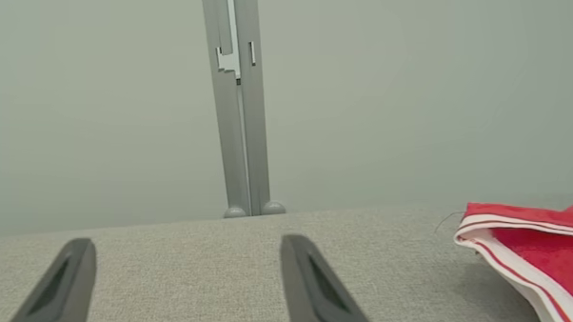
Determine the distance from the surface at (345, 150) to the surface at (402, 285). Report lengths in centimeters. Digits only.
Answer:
43.8
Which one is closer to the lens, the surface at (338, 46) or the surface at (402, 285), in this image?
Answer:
surface at (402, 285)
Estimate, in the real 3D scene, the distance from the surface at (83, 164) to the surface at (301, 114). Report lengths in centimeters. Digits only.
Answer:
36.7
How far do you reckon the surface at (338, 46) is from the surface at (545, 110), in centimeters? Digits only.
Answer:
31.6
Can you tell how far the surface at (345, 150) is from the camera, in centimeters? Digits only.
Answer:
78.6
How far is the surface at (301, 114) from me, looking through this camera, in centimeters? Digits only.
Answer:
76.2
